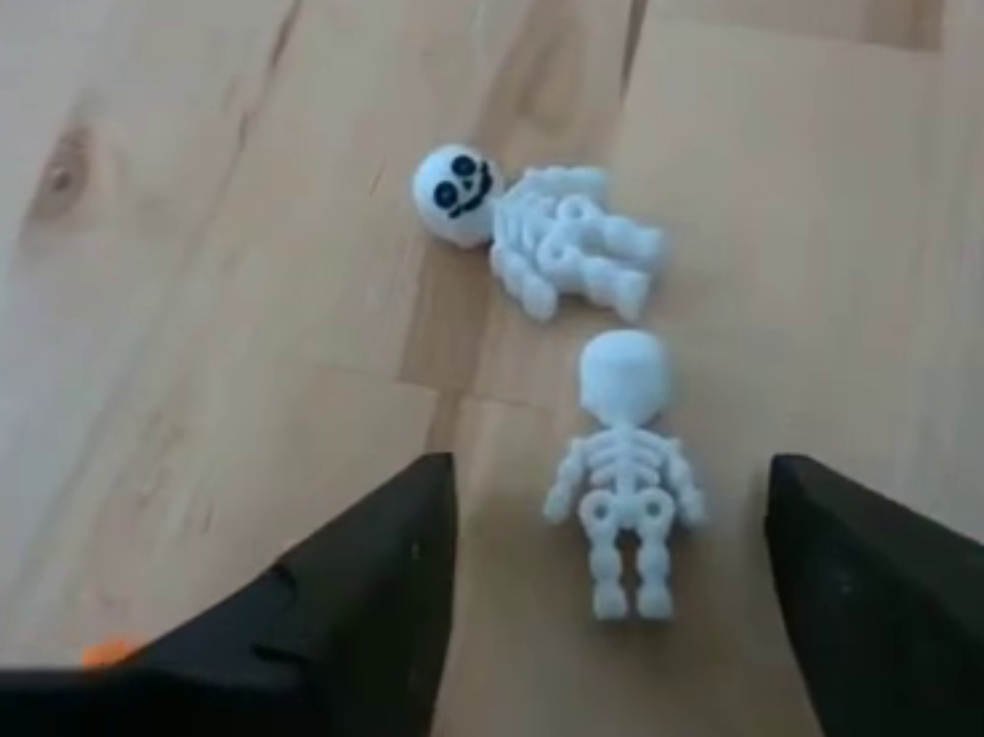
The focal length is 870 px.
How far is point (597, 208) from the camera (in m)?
0.12
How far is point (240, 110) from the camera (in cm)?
13.4
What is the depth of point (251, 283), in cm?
12.6
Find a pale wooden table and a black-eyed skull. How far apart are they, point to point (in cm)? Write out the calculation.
Pale wooden table: pixel (158, 256), depth ≈ 12.9 cm
Black-eyed skull: pixel (456, 195), depth ≈ 11.5 cm
Difference across the image ≈ 4.6 cm
Depth difference = 12.9 - 11.5 = 1.4 cm
Total distance = √(difference across the image² + depth difference²) = √(4.6² + 1.4²) = 4.8 cm
